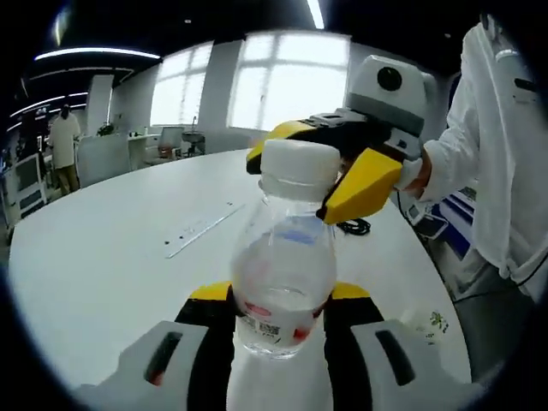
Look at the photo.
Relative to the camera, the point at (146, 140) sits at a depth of 233.5 cm.
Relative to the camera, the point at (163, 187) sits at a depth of 52.3 cm.
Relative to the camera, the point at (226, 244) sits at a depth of 33.2 cm.
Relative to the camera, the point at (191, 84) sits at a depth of 263.3 cm.
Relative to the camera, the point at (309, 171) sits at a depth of 6.4 cm.
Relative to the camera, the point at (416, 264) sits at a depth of 33.9 cm.
